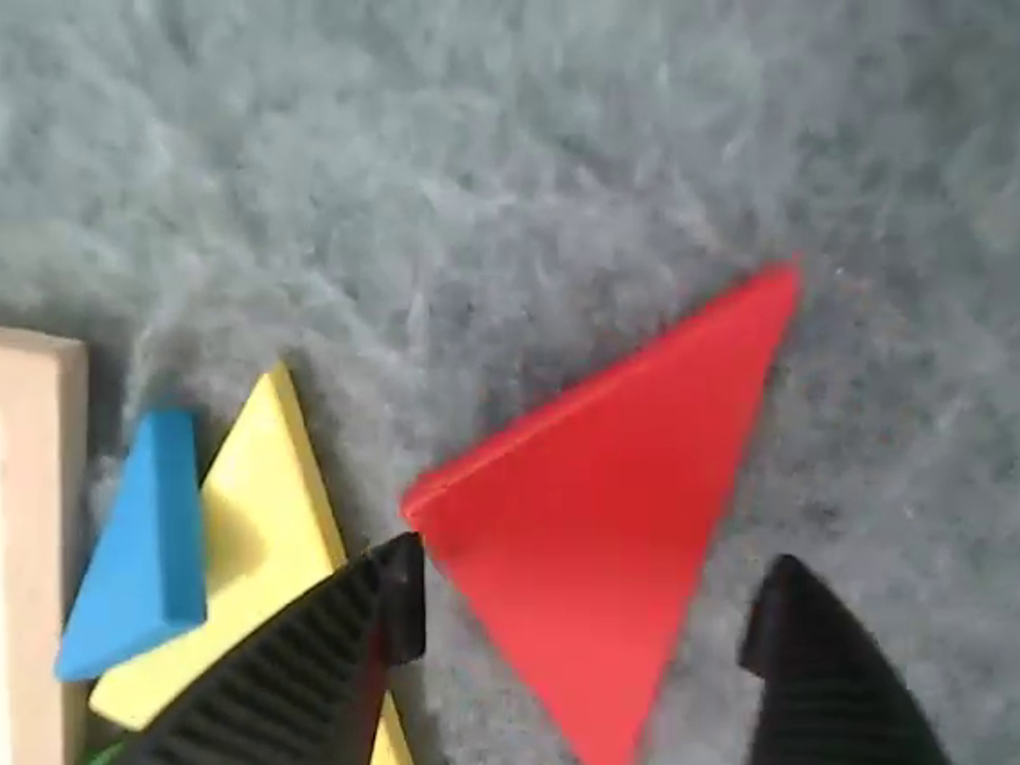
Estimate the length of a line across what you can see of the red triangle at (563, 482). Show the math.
Physical size ≈ 4.0 cm
Edges: (472, 450), (710, 534)
Size in the image = √((710 − 472)² + (534 − 450)²) = 252 px
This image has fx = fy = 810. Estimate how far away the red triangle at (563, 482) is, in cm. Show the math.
Depth = focal length × physical size / size in the image = 810 × 4.0 / 252 = 12.9 cm
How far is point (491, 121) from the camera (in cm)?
11.8
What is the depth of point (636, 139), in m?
0.119
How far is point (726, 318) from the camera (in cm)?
11.8
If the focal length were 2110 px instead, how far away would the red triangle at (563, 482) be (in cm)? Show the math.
Depth = focal length × physical size / size in the image = 2110 × 4.0 / 252 = 33.5 cm
